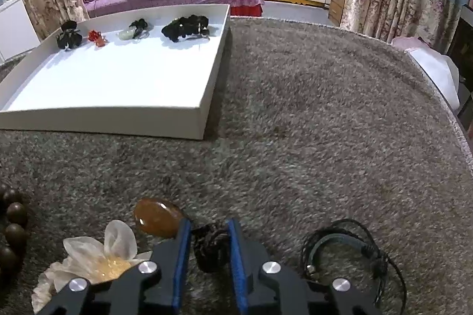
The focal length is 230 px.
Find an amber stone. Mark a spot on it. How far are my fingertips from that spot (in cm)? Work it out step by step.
Where the fingertips would meet: pixel (210, 227), depth ≈ 12.9 cm
Amber stone: pixel (158, 217), depth ≈ 13.1 cm
Forward = object depth - fingertip depth = 13.1 - 12.9 = 0.2 cm
Right of the fingertips ≈ -3.0 cm
Down from the fingertips ≈ -0.5 cm
Distance = √(forward² + right² + down²) = √(0.2² + (-3.0)² + (-0.5)²) = 3.0 cm
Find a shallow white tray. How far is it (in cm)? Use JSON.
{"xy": [152, 85], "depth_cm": 22.4}
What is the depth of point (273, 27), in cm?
30.0
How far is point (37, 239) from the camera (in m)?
0.135
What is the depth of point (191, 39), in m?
0.280
